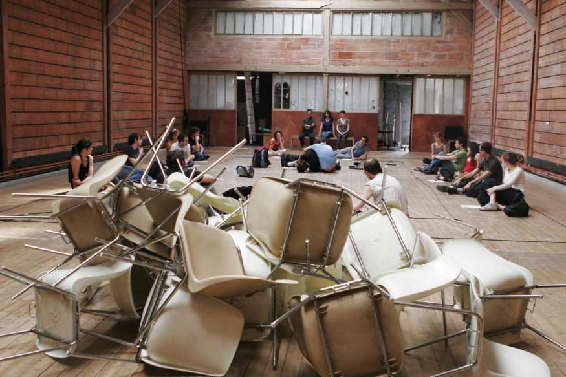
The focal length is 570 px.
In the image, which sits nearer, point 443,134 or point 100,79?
point 100,79

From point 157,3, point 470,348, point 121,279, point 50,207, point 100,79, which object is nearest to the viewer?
point 470,348

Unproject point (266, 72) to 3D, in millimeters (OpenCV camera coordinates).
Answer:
(-551, -3792, 18750)

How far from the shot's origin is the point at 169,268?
2805mm

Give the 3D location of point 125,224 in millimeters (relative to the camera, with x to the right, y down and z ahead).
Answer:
(-911, 205, 3303)

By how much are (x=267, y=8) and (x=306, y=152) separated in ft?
25.8

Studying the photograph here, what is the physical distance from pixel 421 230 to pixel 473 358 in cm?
380

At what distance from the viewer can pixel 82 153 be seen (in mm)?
7383

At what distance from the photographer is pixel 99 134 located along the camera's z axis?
1271cm

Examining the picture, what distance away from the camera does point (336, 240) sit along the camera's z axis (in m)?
3.03

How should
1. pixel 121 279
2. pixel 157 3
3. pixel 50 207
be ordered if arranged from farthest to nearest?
pixel 157 3 > pixel 50 207 > pixel 121 279

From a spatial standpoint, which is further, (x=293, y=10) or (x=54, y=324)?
(x=293, y=10)

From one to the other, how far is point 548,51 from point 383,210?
912 centimetres

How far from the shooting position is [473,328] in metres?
2.63

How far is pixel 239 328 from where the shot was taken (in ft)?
9.30

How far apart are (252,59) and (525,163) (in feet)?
30.1

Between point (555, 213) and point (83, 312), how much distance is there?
6393 millimetres

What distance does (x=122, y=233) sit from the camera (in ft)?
10.9

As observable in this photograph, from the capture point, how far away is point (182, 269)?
9.15ft

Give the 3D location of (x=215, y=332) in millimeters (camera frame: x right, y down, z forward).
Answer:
(-329, 695, 2770)

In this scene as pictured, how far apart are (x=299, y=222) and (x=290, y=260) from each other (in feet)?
0.71

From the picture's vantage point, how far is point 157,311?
2.77m

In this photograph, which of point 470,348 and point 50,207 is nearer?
point 470,348
